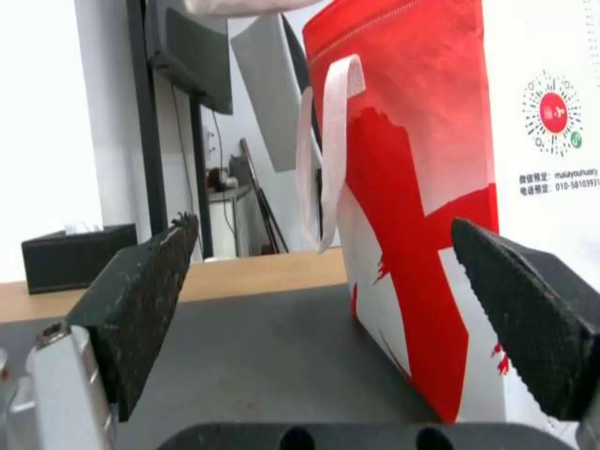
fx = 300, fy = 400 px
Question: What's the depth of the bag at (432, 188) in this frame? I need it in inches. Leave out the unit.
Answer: 8.9

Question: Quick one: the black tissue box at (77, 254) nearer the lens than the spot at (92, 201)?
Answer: yes

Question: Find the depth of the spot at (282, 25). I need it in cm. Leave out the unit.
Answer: 154.9

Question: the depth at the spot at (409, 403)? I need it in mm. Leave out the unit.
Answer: 304

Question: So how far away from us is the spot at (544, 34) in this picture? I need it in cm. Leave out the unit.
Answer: 21.2

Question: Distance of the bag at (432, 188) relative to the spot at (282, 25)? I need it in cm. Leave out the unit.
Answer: 152.8

